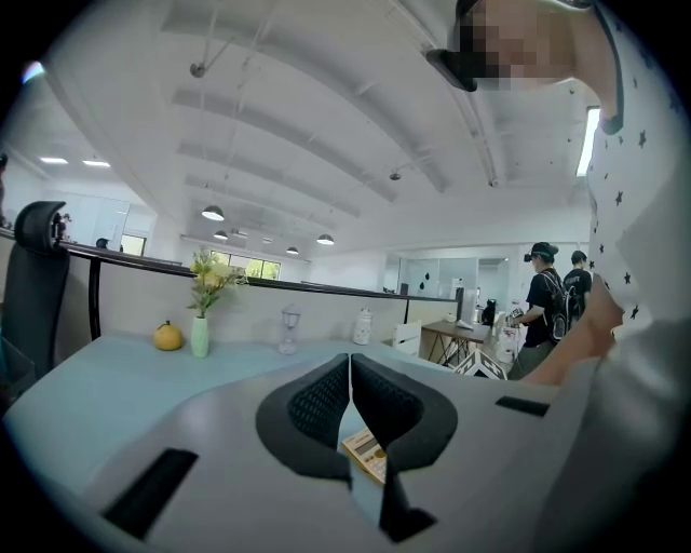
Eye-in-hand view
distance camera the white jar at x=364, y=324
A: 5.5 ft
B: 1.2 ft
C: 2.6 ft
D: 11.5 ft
C

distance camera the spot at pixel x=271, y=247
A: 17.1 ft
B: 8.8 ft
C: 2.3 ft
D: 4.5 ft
A

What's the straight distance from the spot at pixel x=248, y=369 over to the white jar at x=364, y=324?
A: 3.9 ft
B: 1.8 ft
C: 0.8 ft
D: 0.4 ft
B

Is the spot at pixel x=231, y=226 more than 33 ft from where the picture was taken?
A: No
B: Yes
A

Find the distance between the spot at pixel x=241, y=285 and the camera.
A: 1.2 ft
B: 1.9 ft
B

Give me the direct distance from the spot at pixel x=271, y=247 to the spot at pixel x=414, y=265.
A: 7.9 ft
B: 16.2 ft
B

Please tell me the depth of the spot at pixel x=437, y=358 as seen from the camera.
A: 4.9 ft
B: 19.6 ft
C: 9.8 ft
A

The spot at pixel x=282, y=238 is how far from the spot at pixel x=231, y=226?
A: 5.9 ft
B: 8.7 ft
A

